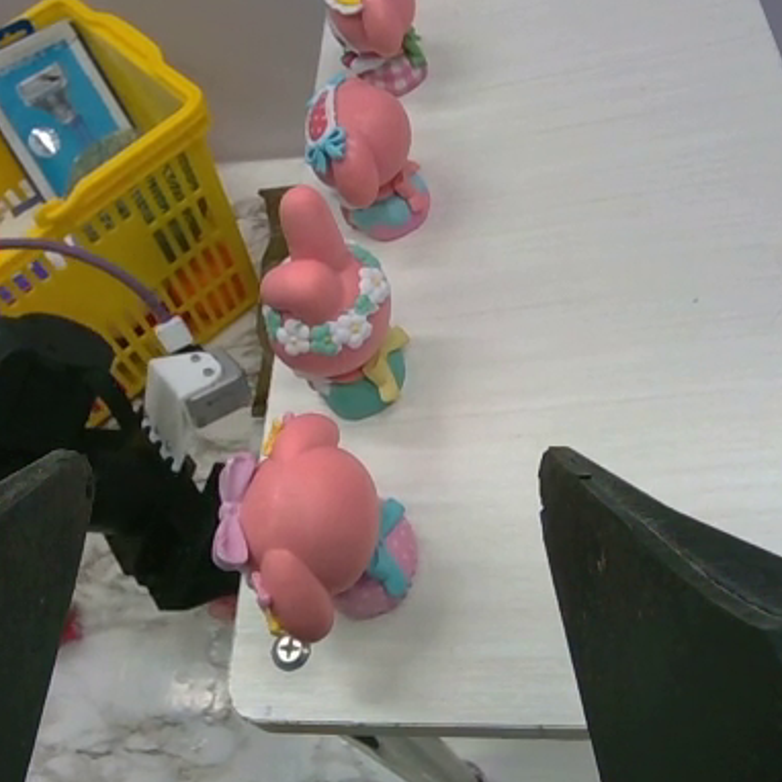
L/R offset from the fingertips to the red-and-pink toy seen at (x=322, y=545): Right: 1 mm.
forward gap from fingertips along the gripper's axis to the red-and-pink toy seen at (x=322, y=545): 13 mm.
